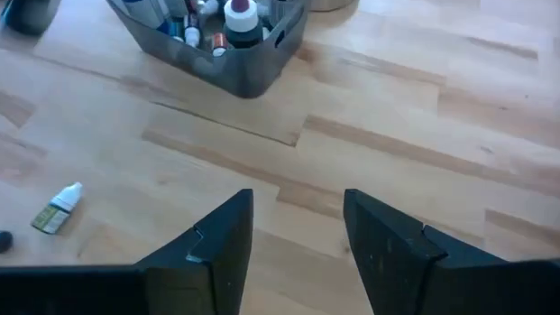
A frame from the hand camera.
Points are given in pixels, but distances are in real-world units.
The distance from the spot at <412, 227> to the spot at <336, 42> is 32.5 cm.
The distance from the spot at <441, 270> to the spot at <127, 25> is 36.5 cm.
The distance from the spot at <202, 69> to the spot at <406, 88> is 22.4 cm.
Depth comparison of the spot at <336, 42> and the spot at <412, 227>: the farther is the spot at <336, 42>.
Relative to the camera, the spot at <127, 25> sits at a depth of 31.6 cm.
